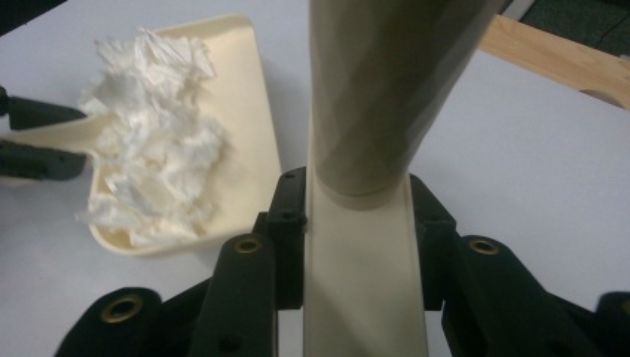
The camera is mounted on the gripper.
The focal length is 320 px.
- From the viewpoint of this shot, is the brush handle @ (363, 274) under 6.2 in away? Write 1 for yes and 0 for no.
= 1
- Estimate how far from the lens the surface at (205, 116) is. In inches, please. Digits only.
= 8.2
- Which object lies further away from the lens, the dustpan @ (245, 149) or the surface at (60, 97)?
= surface at (60, 97)
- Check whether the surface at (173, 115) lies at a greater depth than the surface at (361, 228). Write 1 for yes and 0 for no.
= 1
